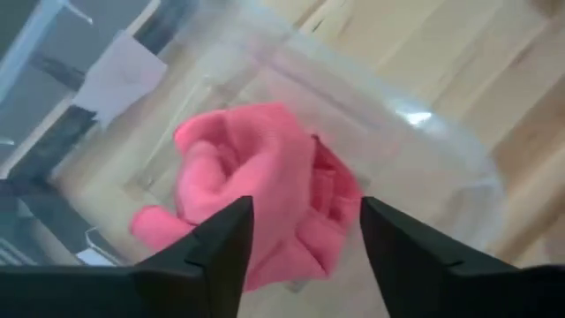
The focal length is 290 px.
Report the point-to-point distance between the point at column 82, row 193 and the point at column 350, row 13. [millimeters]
342 mm
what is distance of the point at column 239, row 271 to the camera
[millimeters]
83 mm
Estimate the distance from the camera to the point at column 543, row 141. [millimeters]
271 mm
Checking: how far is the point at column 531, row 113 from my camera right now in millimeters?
273 mm
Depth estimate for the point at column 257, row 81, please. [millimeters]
296 mm
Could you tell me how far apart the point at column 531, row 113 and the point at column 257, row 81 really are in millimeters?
271 mm
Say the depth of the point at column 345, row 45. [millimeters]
290 mm
